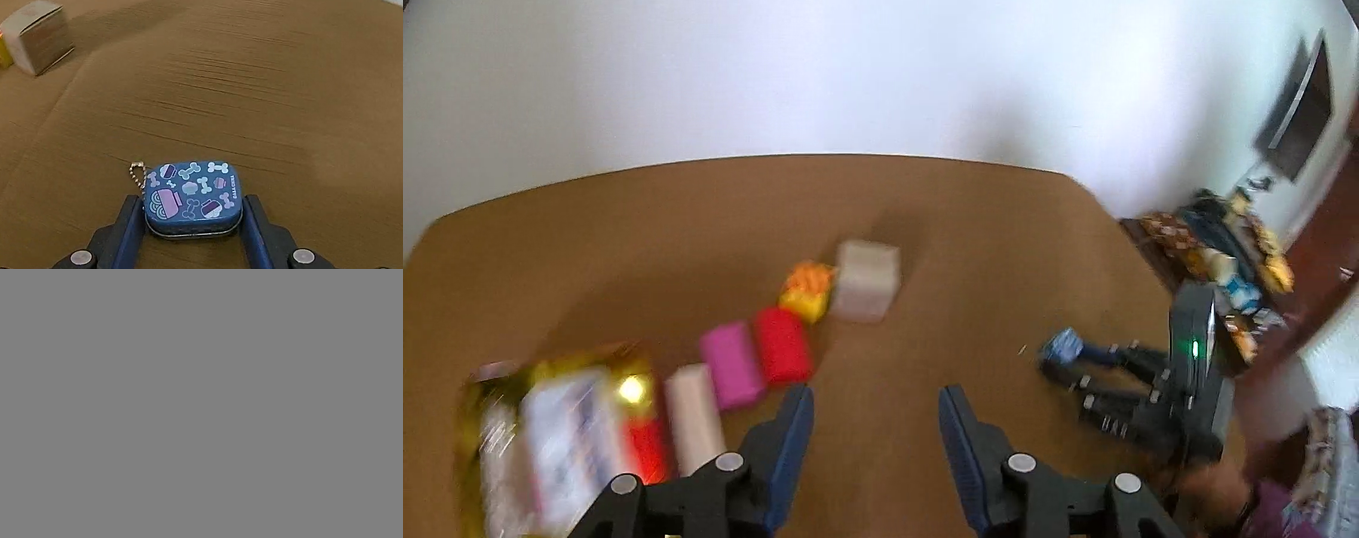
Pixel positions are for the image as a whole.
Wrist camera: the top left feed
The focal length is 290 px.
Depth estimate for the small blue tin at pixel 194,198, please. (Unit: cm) 10.4 cm
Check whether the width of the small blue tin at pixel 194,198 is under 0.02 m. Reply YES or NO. NO
